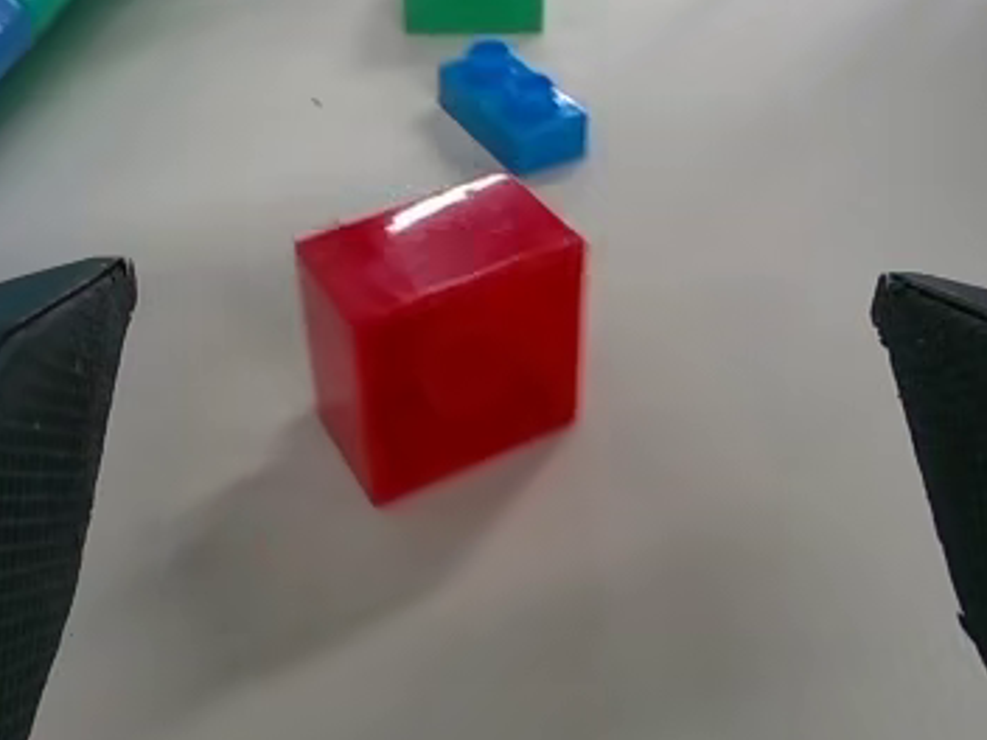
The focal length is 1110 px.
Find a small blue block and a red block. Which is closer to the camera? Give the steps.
Small blue block: at (514, 110), depth ≈ 21.3 cm
Red block: at (444, 301), depth ≈ 13.6 cm
Comparison: 13.6 < 21.3
Answer: red block
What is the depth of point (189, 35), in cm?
27.1
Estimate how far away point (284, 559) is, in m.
0.143
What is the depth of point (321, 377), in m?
0.154
